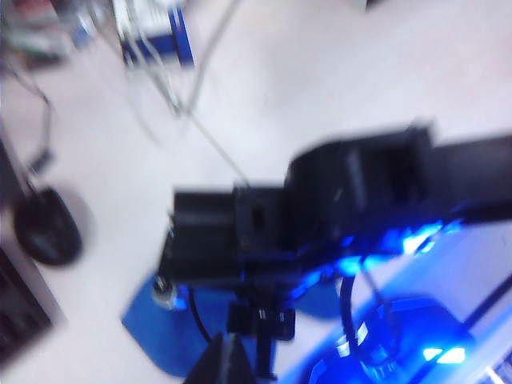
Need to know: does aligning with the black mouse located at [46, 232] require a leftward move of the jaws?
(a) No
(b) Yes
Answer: b
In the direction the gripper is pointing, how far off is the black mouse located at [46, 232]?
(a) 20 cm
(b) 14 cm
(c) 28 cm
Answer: c
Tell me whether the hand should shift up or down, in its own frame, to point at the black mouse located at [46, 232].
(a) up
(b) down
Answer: b
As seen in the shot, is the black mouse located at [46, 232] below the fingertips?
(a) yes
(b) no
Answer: b
